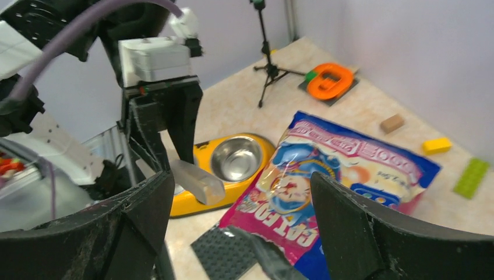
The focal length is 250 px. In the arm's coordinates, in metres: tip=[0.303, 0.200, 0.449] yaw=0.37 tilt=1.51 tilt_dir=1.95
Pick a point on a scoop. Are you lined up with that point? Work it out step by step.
Scoop: at (197, 181)
Going straight down, the gripper lands: below the picture
Error right in the picture ≈ -0.063 m
Error up in the picture ≈ 0.045 m
Picture right, in the arm's axes = (cos(yaw), sin(yaw)) = (cos(0.37), sin(0.37)) = (0.932, 0.362)
Picture up, in the arm's axes = (-sin(yaw), cos(yaw)) = (-0.362, 0.932)
Move = error right × picture right + error up × picture up = -0.063 × (0.932, 0.362) + 0.045 × (-0.362, 0.932) = (-0.075, 0.019) m
New position = tip + move = (0.303, 0.200) + (-0.075, 0.019) = (0.228, 0.219) m
Distance to move = √((-0.075)² + 0.019²) = 0.077 m
Lined up (within 0.02 m)? 0.077 ≥ 0.02, so no
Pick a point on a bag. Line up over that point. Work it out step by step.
Bag: at (297, 189)
Going straight down, the gripper lands: below the picture
Error right in the picture ≈ 0.032 m
Error up in the picture ≈ 0.112 m
Picture right, in the arm's axes = (cos(yaw), sin(yaw)) = (cos(0.37), sin(0.37)) = (0.932, 0.362)
Picture up, in the arm's axes = (-sin(yaw), cos(yaw)) = (-0.362, 0.932)
Move = error right × picture right + error up × picture up = 0.032 × (0.932, 0.362) + 0.112 × (-0.362, 0.932) = (-0.011, 0.116) m
New position = tip + move = (0.303, 0.200) + (-0.011, 0.116) = (0.292, 0.316) m
Distance to move = √((-0.011)² + 0.116²) = 0.117 m
Already lined up (within 0.02 m)? 0.117 ≥ 0.02, so no
